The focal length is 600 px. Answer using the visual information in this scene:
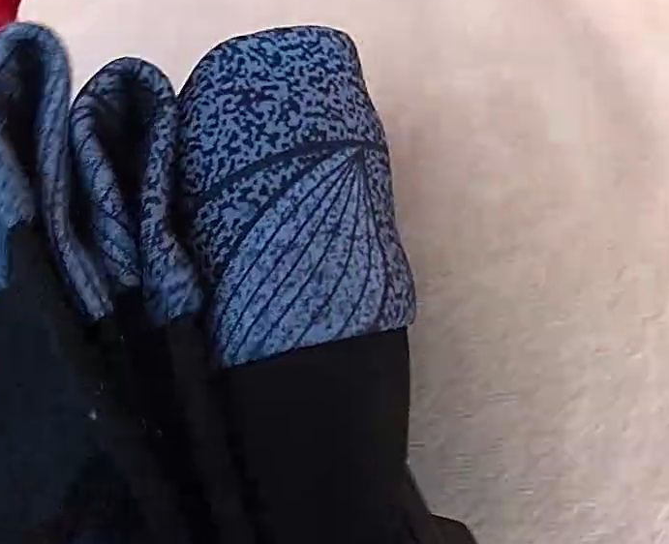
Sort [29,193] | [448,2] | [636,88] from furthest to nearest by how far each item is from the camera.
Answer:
[448,2], [636,88], [29,193]

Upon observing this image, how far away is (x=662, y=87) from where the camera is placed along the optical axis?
0.106 metres

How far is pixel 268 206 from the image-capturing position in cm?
9.1

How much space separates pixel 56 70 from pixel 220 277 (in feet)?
0.143

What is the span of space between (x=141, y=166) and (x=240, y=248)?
0.070 feet

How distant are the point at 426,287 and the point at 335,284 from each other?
0.052 metres

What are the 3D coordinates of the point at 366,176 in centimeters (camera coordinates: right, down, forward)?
(0.5, -1.6, 9.7)

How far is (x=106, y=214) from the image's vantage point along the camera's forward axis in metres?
0.084

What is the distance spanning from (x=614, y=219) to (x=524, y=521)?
6.6 cm

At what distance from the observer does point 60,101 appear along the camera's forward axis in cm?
8.4

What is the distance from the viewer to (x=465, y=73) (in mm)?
134

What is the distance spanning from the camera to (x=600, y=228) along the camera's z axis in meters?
0.114

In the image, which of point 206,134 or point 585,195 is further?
point 585,195

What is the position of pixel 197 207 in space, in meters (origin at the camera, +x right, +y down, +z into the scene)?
(-0.021, -0.010, 0.092)

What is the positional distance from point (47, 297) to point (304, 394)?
41 mm

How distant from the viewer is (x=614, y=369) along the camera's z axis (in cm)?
11.0

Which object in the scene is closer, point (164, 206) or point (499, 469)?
point (164, 206)

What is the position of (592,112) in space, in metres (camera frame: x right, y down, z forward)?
(0.056, -0.034, 0.116)

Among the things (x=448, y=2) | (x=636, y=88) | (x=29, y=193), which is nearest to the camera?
(x=29, y=193)

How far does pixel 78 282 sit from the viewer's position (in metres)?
0.081

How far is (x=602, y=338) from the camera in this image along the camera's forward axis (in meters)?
0.112

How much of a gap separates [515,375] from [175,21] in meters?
0.179

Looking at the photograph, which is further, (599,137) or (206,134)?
(599,137)
